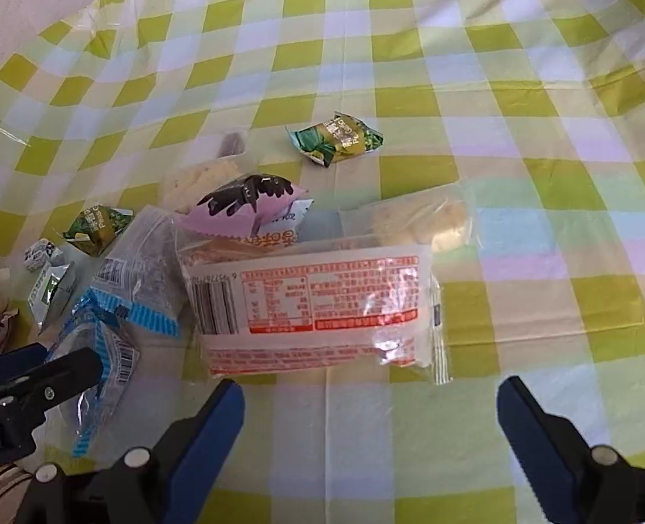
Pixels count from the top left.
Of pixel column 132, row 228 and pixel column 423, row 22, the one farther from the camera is pixel column 423, row 22.
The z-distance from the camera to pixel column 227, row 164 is 24 centimetres.
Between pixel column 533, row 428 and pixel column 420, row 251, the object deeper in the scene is pixel column 420, row 251.
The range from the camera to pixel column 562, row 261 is 19 centimetres.
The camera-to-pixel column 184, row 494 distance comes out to 7 centimetres.
